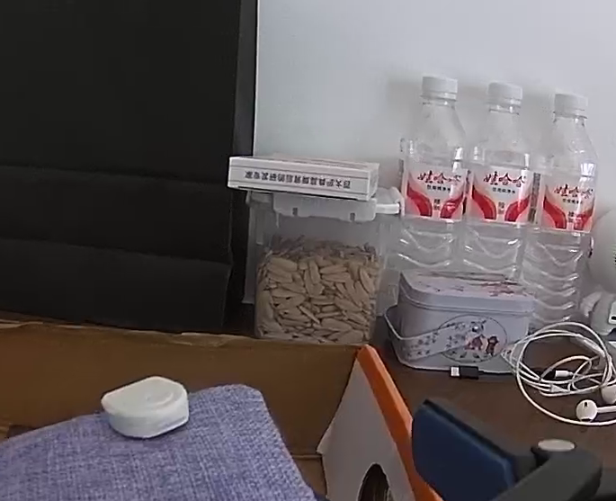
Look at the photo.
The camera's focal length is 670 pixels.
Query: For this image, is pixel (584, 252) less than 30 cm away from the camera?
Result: No
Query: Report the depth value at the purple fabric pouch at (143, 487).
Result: Approx. 18.4 cm
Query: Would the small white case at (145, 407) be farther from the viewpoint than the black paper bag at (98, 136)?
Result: No
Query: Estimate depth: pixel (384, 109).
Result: Approx. 61.3 cm
